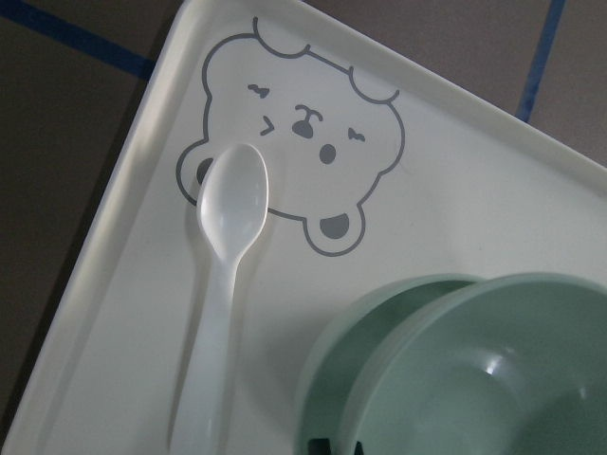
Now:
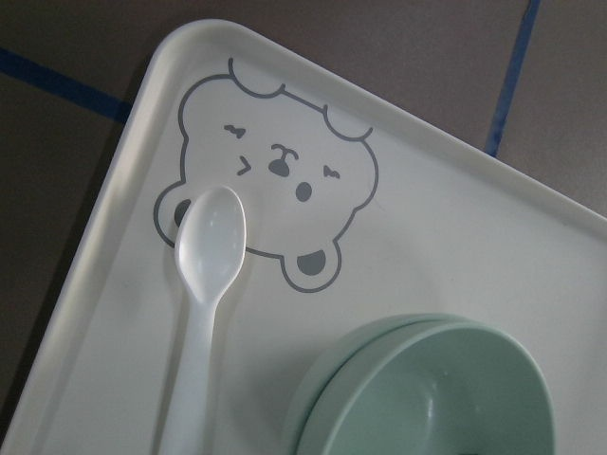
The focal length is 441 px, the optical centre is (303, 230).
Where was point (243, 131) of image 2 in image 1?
[266, 91]
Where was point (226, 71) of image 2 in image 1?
[250, 30]
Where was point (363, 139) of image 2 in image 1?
[390, 102]
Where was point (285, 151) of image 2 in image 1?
[309, 112]
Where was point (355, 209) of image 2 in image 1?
[380, 173]
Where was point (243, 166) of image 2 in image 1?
[266, 126]
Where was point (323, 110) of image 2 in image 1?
[349, 72]
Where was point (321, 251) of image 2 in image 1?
[345, 215]
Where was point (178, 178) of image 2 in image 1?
[201, 136]
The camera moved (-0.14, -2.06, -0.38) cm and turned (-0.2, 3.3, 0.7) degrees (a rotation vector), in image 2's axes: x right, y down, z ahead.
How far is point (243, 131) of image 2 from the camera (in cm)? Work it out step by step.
Match in image 1: (266, 91)
Lens distortion: small
Corrected for the turn = (266, 91) rotated by (0.2, -3.3, -0.7) degrees = (238, 89)
Disparity in y = 89 - 131 = -42 px
Pixels from centre = 89 - 230 = -141 px
Depth = (focal length * move down - pixels from centre * move ahead) / disparity = (441 * (-2.06) - (-141) * (-0.38)) / (-42) = (-908.46 - 53.58) / (-42) = -962.04 / (-42) = 22.9 cm
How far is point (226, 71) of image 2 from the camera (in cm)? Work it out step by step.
Match in image 1: (250, 30)
Lens distortion: small
Corrected for the turn = (250, 30) rotated by (0.2, -3.3, -0.7) degrees = (221, 27)
Disparity in y = 27 - 71 = -44 px
Pixels from centre = 27 - 230 = -203 px
Depth = (focal length * move down - pixels from centre * move ahead) / disparity = (441 * (-2.06) - (-203) * (-0.38)) / (-44) = (-908.46 - 77.14) / (-44) = -985.6 / (-44) = 22.4 cm
